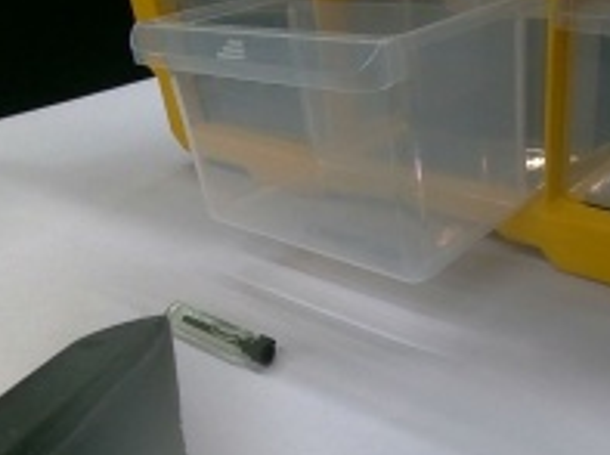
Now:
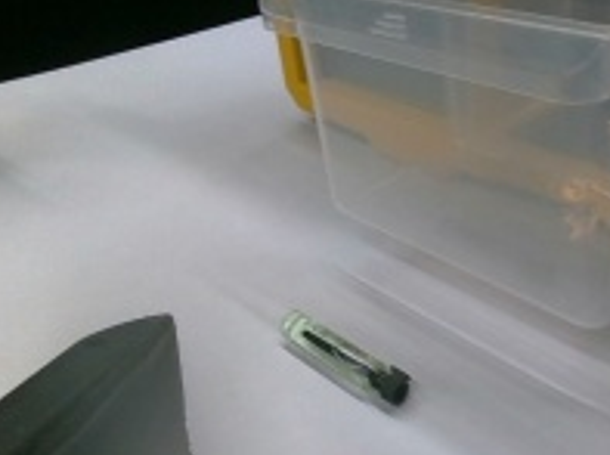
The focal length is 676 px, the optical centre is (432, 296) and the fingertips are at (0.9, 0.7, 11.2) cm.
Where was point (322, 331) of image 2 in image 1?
[200, 314]
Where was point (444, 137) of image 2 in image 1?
[307, 159]
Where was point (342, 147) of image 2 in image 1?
[223, 176]
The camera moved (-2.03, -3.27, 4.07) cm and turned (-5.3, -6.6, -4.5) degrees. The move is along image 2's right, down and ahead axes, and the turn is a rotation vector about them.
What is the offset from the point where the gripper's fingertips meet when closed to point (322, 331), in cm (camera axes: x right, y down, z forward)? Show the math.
Same point in image 1: (200, 314)
Lens distortion: small
Without the rotation = (200, 314) rotated by (5.3, 6.6, 4.5) degrees = (285, 237)
Parallax in y = 237 − 331 = -94 px
Pixels from centre = 237 − 296 = -59 px
Depth = (focal length × move down − pixels from centre × move ahead) / parallax = (676 × (-3.27) − (-59) × 4.07) / (-94) = (-2210.52 − (-240.13)) / (-94) = -1970.39 / (-94) = 21.0 cm
Right of the camera = (x − centre x) × depth / focal length = (322 − 432) × 21.0 / 676 = -3.4 cm
Down from the camera = (y − centre y) × depth / focal length = (331 − 296) × 21.0 / 676 = 1.1 cm
Offset = (right, down, depth) − fingertips = (-3.4, 1.1, 21.0) − (0.9, 0.7, 11.2) = (-4.3, 0.4, 9.8) cm
Between the fingers? no
